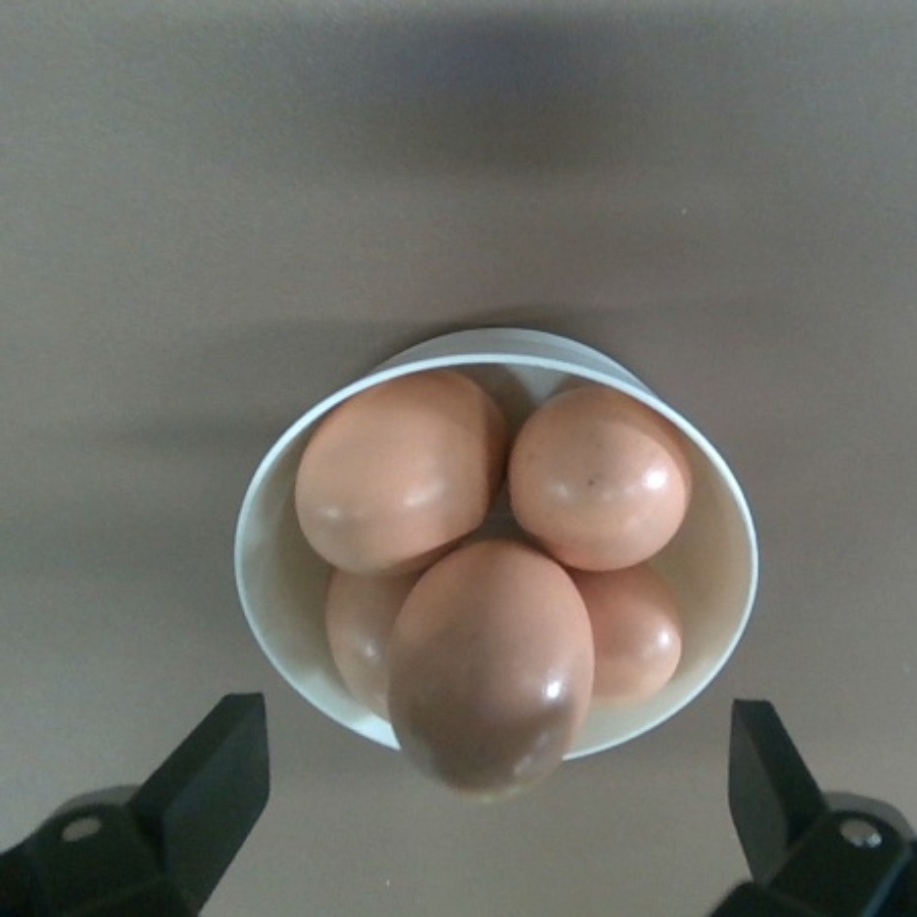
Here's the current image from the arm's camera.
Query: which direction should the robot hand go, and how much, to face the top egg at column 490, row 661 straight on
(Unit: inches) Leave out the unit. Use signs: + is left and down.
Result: (+0.1, -0.6)
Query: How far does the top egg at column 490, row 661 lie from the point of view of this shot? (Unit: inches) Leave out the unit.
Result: 6.0
